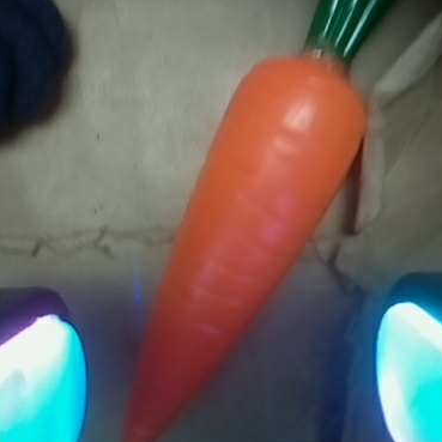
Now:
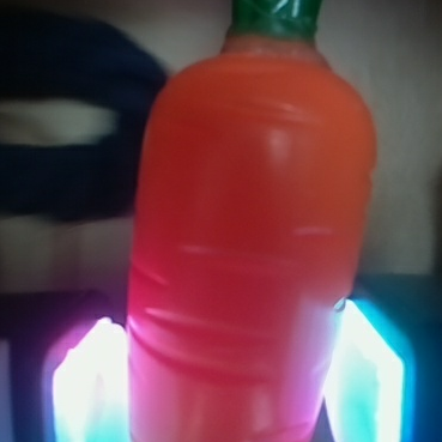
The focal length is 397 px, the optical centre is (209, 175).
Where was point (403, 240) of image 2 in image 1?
hidden
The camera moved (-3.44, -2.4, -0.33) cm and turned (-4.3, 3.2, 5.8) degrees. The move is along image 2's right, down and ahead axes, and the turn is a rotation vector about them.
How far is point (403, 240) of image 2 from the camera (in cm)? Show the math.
In image 1: hidden, so can't triangulate
Estimated depth ≈ 9.8 cm
